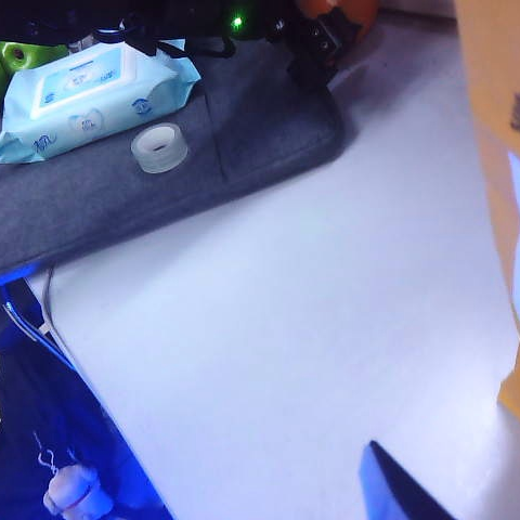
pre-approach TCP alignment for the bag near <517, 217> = right 76 millimeters, up 30 millimeters
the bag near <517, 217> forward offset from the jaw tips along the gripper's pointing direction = 41 millimeters
